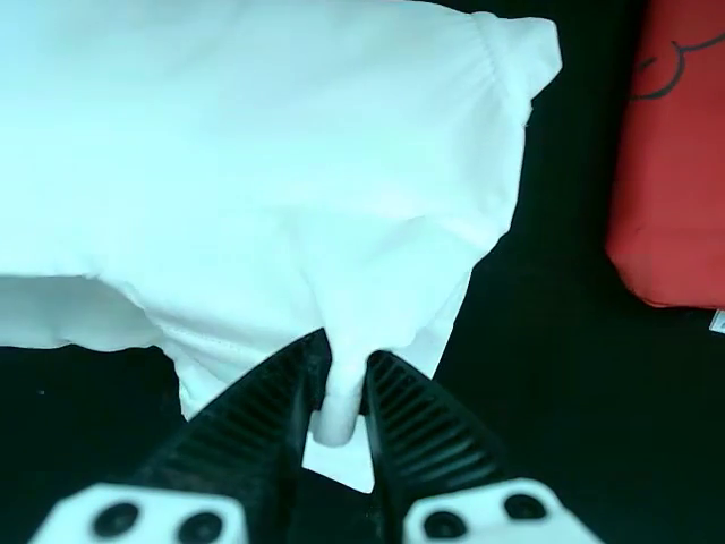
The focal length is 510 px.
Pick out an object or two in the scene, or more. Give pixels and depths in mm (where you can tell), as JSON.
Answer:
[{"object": "white shirt", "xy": [249, 169]}, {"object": "red shirt", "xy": [675, 147], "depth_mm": 212}]

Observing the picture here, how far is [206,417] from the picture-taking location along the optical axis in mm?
98

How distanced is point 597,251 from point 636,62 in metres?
0.084

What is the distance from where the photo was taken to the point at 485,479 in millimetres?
84

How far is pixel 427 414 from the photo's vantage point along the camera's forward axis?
0.101 m

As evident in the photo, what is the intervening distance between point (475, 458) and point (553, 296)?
0.180 m

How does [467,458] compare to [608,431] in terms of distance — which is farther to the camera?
[608,431]

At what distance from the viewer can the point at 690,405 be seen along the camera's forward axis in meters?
0.263

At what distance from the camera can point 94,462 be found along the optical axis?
0.894 ft

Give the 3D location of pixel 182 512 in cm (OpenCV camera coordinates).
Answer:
(-2.4, 3.5, 7.3)

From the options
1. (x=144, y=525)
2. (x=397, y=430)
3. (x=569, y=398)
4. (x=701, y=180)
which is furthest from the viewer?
(x=569, y=398)

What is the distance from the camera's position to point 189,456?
88 mm

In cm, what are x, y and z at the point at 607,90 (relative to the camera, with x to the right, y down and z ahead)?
(11.2, -7.8, 23.1)

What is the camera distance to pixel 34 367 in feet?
0.858

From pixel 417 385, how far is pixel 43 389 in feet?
0.769

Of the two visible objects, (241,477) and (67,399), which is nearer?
(241,477)

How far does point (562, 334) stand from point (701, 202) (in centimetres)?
8.4

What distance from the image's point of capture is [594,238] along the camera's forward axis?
24.5 cm
